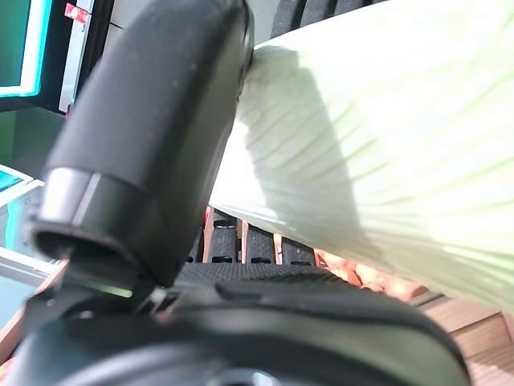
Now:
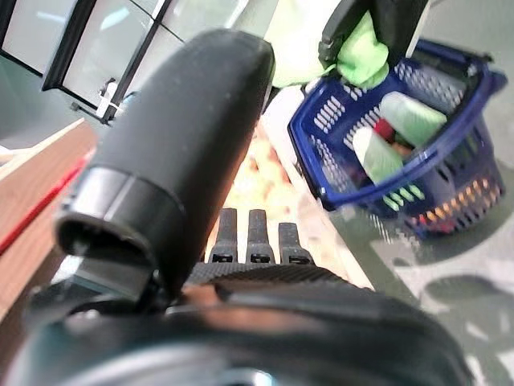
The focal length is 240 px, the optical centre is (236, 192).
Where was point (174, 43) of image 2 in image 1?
hidden
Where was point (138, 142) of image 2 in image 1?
moved
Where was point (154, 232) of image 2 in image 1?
on the gripper
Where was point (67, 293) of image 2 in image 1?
on the gripper
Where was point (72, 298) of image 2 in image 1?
on the gripper
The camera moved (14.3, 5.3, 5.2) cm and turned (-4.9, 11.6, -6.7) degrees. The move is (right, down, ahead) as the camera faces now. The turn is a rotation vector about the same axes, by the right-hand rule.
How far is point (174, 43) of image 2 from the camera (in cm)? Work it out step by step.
Match in image 1: hidden, so can't triangulate
Estimated depth ≈ 191.0 cm
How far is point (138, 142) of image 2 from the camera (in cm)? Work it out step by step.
Match in image 1: it moved, so can't triangulate
Estimated depth ≈ 5.6 cm
